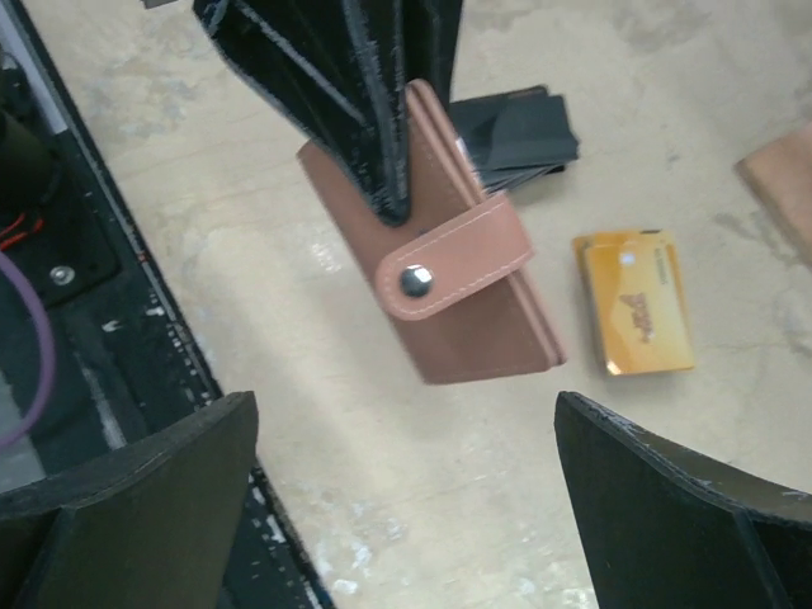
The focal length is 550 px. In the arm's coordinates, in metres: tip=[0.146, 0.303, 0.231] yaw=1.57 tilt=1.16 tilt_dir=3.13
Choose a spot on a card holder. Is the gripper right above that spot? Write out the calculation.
Card holder: at (440, 263)
Where the gripper would land: (404, 467)
Error right in the image ~ 0.010 m
Error up in the image ~ 0.039 m
Image right, in the arm's axes = (cos(yaw), sin(yaw)) = (cos(1.57), sin(1.57)) = (0.001, 1.000)
Image up, in the arm's axes = (-sin(yaw), cos(yaw)) = (-1.000, 0.001)
Move = error right * image right + error up * image up = 0.010 * (0.001, 1.000) + 0.039 * (-1.000, 0.001) = (-0.039, 0.010) m
Target = tip + move = (0.146, 0.303) + (-0.039, 0.010) = (0.107, 0.313) m
Length of the move = sqrt((-0.039)**2 + 0.010**2) = 0.040 m
Lined up (within 0.02 m)? 0.040 >= 0.02, so no
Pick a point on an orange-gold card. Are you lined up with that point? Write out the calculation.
Orange-gold card: at (628, 260)
Where the gripper would land: (404, 467)
Error right in the image ~ 0.147 m
Error up in the image ~ 0.128 m
Image right, in the arm's axes = (cos(yaw), sin(yaw)) = (cos(1.57), sin(1.57)) = (0.001, 1.000)
Image up, in the arm's axes = (-sin(yaw), cos(yaw)) = (-1.000, 0.001)
Move = error right * image right + error up * image up = 0.147 * (0.001, 1.000) + 0.128 * (-1.000, 0.001) = (-0.128, 0.147) m
Target = tip + move = (0.146, 0.303) + (-0.128, 0.147) = (0.018, 0.450) m
Length of the move = sqrt((-0.128)**2 + 0.147**2) = 0.195 m
Lined up (within 0.02 m)? 0.195 >= 0.02, so no
